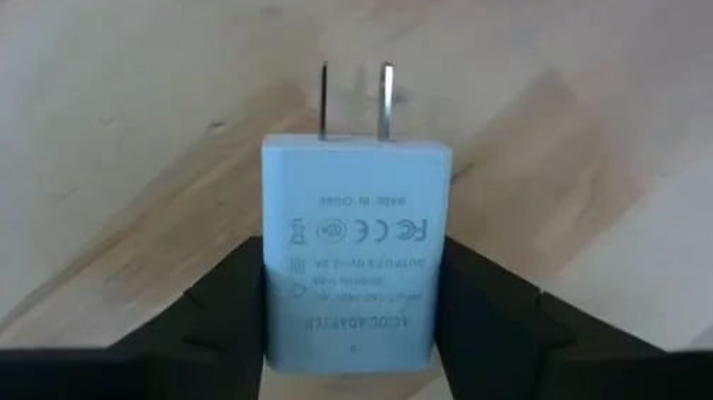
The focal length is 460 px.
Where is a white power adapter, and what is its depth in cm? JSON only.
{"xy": [354, 190], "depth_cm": 8.4}
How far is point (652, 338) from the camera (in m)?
0.123
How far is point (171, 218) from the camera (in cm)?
10.4
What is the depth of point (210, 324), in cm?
6.4
